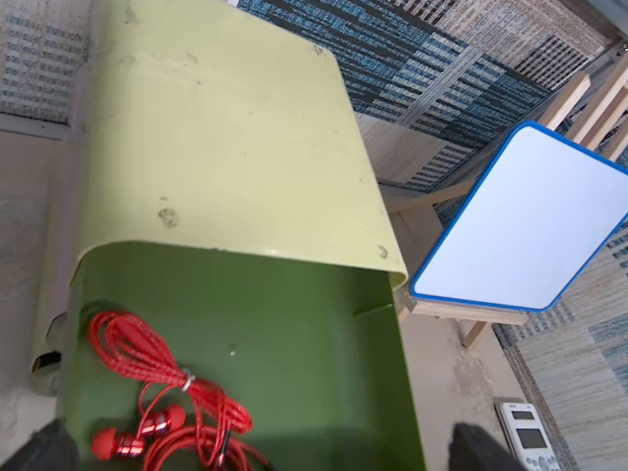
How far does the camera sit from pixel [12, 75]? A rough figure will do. 37 cm
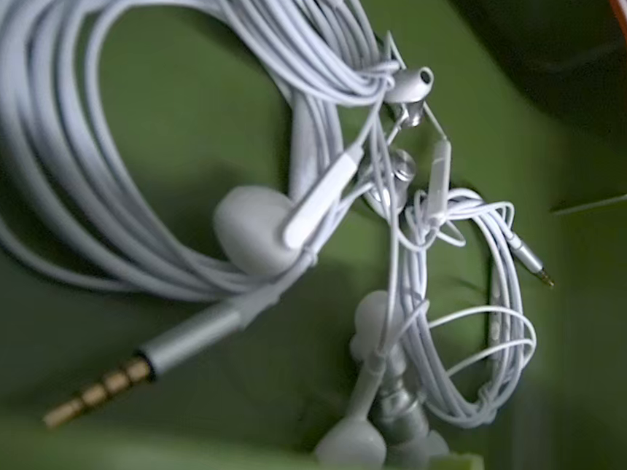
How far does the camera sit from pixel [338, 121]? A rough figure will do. 12 cm
